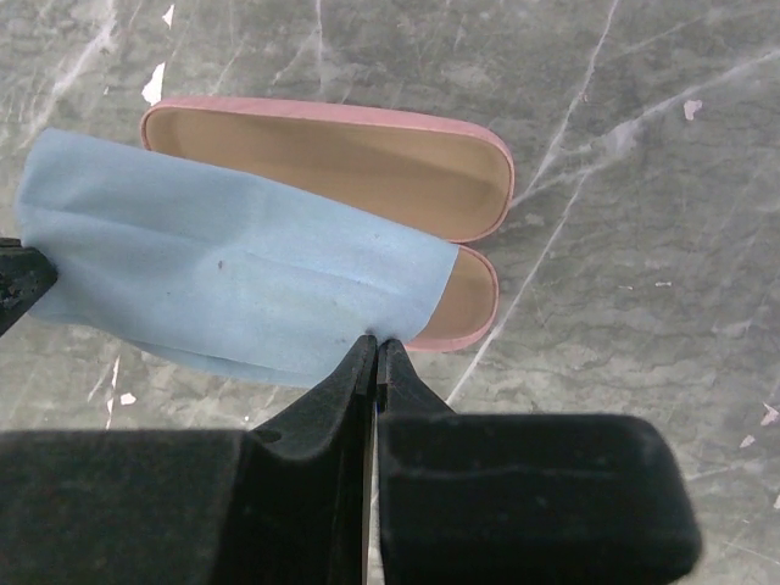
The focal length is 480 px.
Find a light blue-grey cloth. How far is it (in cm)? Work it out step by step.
Pixel: (232, 273)
Edges: (16, 209), (421, 330)
Span in pixels = √((421 - 16)² + (330 - 209)²) = 423 px
True span ≈ 12.9 cm
Distance = focal length × true span / span in pixels = 480 × 12.9 / 423 = 14.6 cm
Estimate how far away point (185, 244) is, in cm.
15.2
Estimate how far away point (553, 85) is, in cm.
22.5
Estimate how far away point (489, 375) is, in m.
0.235
